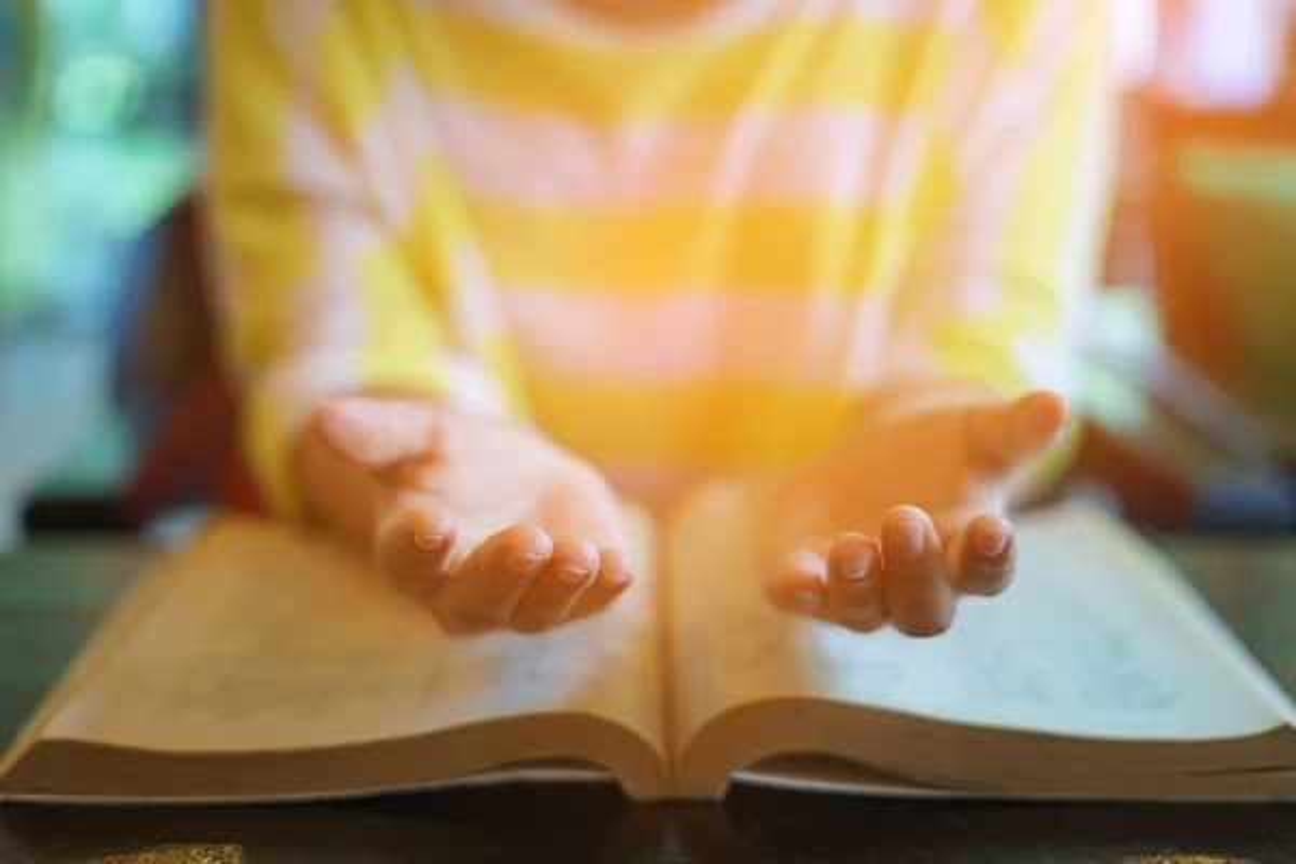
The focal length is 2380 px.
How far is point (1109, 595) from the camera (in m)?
0.684
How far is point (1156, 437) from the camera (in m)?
0.876
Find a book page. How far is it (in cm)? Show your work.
Location: (342, 657)
Edge pixels: (96, 662), (657, 657)
Span in pixels = √((657 - 96)² + (662 - 657)²) = 561 px
Actual span ≈ 15.0 cm
Depth = focal length × actual span / span in pixels = 2380 × 15.0 / 561 = 63.6 cm
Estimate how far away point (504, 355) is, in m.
0.817
